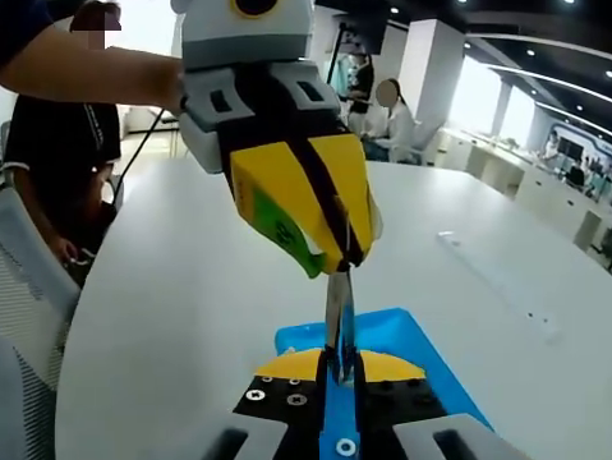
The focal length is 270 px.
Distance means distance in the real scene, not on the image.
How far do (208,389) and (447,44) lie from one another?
4598 mm

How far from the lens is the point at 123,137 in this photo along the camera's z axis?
10.898ft

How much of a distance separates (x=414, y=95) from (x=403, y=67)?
24.43 inches

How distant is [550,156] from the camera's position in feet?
10.041

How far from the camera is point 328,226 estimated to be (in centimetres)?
8.3

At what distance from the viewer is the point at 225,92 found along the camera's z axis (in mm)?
114

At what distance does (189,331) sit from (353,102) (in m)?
2.382

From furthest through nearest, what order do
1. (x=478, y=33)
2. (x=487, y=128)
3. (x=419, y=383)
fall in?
1. (x=487, y=128)
2. (x=478, y=33)
3. (x=419, y=383)

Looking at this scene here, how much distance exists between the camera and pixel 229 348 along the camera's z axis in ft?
0.753

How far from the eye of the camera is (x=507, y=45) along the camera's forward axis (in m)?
2.587

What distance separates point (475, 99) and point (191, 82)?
16.588 feet

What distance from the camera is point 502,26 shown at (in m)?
2.182

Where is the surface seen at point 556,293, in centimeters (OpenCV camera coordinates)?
(46.3, 12.3, 33.2)

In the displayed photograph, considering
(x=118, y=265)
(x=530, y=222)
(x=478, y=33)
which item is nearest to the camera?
(x=118, y=265)

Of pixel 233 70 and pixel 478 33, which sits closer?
pixel 233 70

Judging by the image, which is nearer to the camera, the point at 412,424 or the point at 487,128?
the point at 412,424

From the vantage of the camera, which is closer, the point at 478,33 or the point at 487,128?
the point at 478,33

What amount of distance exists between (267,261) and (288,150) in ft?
0.879

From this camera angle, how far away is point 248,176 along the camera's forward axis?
89mm

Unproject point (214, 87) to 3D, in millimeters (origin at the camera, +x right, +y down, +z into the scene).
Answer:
(-48, -70, 116)

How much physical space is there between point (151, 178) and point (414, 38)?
4.373m

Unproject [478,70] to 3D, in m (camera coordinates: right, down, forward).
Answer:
(2.876, -2.804, 3.362)

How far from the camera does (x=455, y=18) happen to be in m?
2.594
